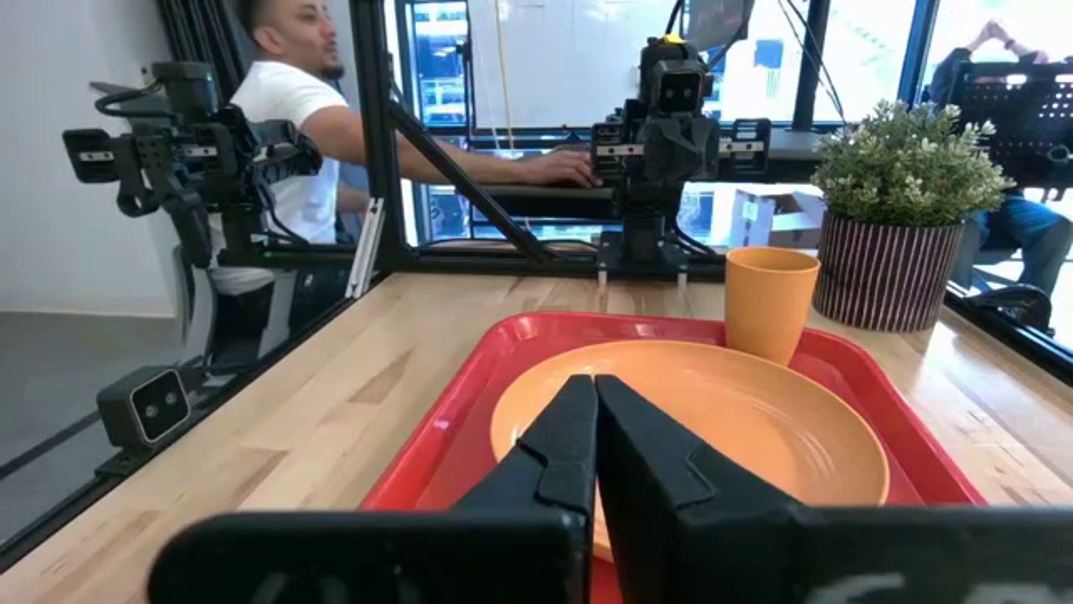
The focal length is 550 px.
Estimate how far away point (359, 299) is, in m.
0.685
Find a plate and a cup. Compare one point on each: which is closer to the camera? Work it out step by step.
Plate: at (773, 420), depth ≈ 40.5 cm
Cup: at (773, 274), depth ≈ 45.4 cm
Compare the depths: 40.5 < 45.4
Closer to the camera: plate
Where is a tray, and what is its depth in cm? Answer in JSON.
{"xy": [445, 460], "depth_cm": 38.1}
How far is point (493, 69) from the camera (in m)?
3.160
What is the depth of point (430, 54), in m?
3.201
